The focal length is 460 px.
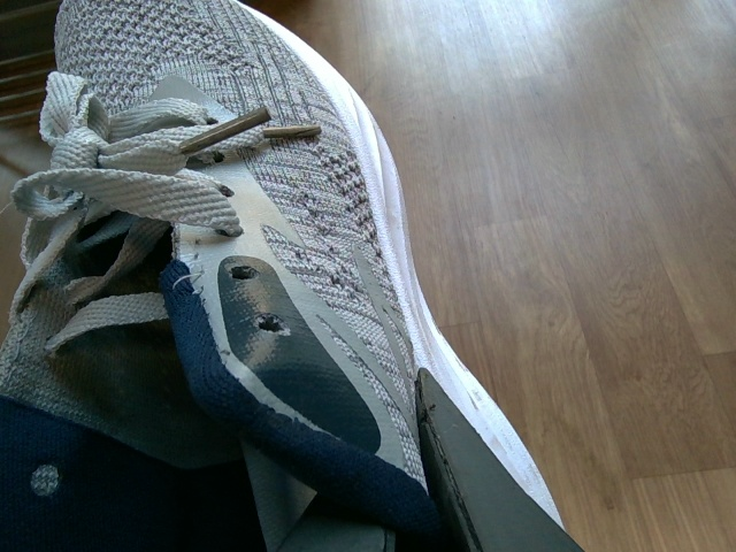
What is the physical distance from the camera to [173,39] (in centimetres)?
13.5

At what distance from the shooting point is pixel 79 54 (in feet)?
0.451

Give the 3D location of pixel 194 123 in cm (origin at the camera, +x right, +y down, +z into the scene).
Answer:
(-4.1, -3.7, 10.7)

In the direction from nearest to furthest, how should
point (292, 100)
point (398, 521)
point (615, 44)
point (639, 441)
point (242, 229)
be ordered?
point (398, 521) → point (242, 229) → point (292, 100) → point (639, 441) → point (615, 44)

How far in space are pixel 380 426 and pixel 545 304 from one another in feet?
1.701

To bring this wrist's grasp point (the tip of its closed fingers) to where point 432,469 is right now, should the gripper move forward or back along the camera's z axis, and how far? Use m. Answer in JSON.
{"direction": "back", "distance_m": 0.028}

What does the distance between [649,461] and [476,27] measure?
72.1cm

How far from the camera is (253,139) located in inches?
4.20

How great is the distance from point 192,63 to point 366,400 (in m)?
0.113

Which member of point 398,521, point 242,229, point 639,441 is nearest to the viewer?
point 398,521

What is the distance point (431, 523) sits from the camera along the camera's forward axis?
0.062 m

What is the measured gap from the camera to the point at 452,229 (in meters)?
0.616

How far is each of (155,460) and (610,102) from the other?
759mm

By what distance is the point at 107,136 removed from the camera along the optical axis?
0.351 feet

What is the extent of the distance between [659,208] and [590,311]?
0.174 meters

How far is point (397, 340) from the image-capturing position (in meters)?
0.093

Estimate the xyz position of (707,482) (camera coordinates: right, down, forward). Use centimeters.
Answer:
(33.3, 19.7, 44.4)

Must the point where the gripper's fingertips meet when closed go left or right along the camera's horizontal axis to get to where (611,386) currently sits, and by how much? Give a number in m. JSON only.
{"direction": "right", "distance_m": 0.256}

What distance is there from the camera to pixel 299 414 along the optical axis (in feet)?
0.194

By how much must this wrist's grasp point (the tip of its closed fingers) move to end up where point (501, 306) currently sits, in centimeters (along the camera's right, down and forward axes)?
(15.5, 0.8, 45.7)

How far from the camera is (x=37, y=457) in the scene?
3.76 inches

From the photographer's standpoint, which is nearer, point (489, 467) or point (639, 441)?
point (489, 467)

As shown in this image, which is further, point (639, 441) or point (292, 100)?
point (639, 441)

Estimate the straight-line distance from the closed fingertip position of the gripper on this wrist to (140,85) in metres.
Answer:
0.109

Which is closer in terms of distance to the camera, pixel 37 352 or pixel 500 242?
pixel 37 352

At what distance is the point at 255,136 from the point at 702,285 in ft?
1.937

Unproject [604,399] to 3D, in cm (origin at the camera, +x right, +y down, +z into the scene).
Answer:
(25.5, 12.8, 49.0)
